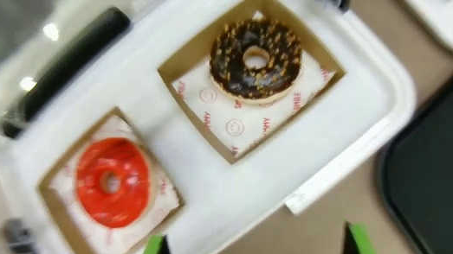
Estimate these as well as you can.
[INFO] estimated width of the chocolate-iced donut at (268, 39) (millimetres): 88
